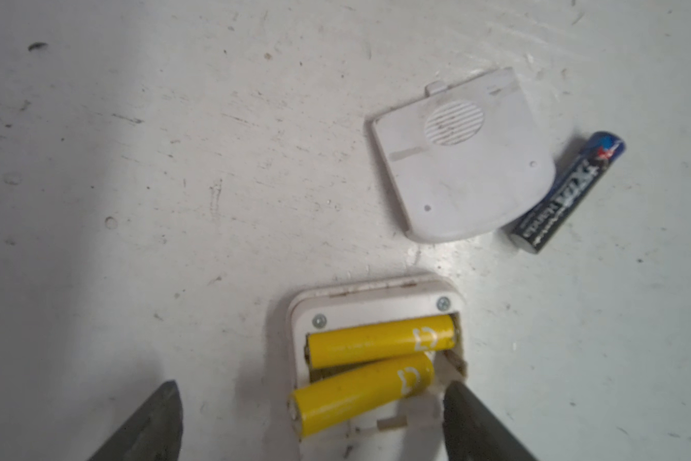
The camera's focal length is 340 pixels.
From the end effector fingertips to the black battery at [538, 225] it is 9 cm.
The range from the camera to the yellow battery at [325, 403] is 9 cm.
